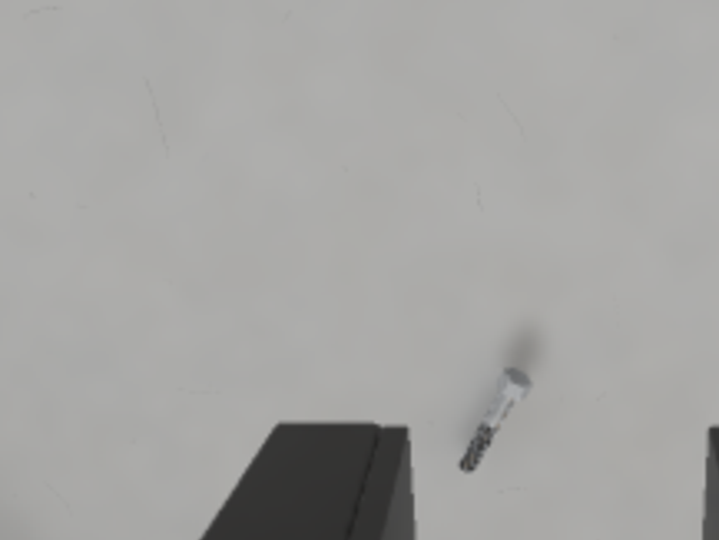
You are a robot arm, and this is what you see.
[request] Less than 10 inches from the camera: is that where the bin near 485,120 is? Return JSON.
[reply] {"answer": true}
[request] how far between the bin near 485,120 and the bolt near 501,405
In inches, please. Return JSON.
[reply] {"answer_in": 1.8}
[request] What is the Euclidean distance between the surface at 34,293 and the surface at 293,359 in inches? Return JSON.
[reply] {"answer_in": 1.6}
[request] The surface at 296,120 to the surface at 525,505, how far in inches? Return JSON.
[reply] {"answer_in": 2.9}
